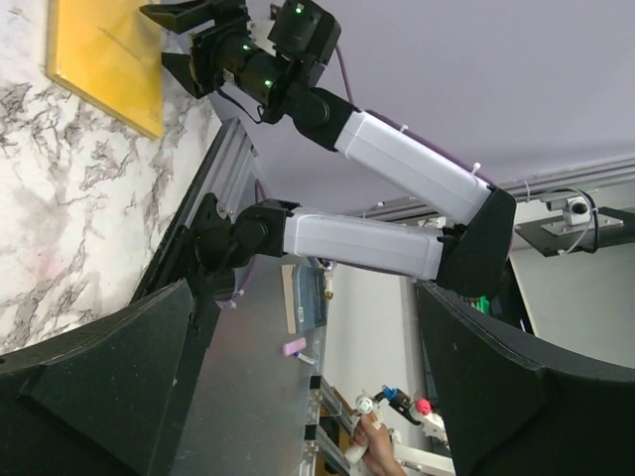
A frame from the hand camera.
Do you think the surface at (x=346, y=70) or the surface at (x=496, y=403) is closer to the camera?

The surface at (x=496, y=403)

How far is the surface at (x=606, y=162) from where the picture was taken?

Around 73.3 cm

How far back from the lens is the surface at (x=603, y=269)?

Around 288.8 cm

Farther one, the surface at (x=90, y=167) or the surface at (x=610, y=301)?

The surface at (x=610, y=301)

